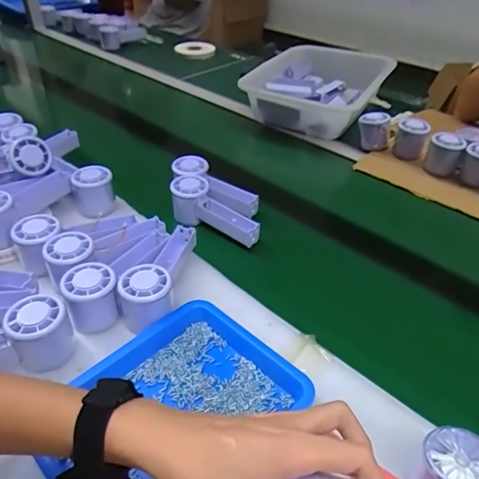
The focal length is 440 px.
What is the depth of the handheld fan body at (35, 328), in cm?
45.0
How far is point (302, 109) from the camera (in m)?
0.93
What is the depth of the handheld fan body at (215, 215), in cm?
65.7
